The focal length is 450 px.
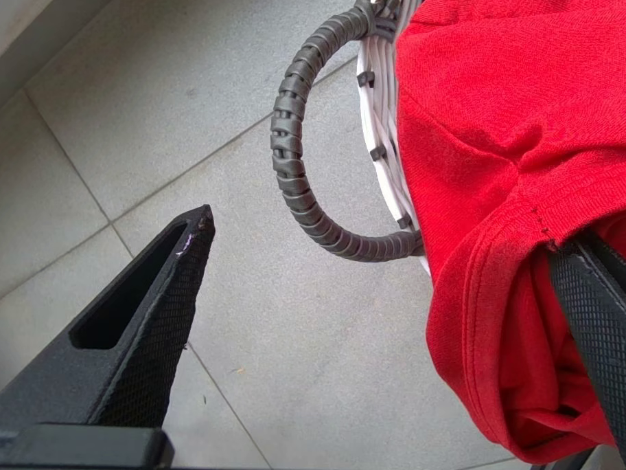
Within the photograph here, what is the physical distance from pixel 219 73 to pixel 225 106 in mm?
46

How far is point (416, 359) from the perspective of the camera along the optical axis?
0.690 metres

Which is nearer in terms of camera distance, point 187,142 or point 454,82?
point 454,82

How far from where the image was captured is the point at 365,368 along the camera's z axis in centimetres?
72.4

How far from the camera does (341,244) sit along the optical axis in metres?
0.211

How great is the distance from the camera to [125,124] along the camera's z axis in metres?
0.721

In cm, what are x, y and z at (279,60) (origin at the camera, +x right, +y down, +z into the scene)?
(-4.3, -23.8, 61.7)

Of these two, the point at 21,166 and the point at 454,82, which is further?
the point at 21,166

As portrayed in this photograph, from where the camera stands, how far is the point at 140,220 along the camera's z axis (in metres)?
0.770

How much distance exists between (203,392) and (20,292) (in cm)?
42.2

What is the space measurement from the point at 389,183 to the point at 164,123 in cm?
54.2

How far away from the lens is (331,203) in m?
0.649

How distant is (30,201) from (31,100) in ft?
0.591

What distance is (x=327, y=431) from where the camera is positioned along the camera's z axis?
0.787 metres

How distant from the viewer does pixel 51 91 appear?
0.738m

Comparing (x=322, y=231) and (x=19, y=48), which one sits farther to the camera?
(x=19, y=48)

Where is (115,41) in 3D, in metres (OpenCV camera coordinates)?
(-0.287, -0.283, 0.679)
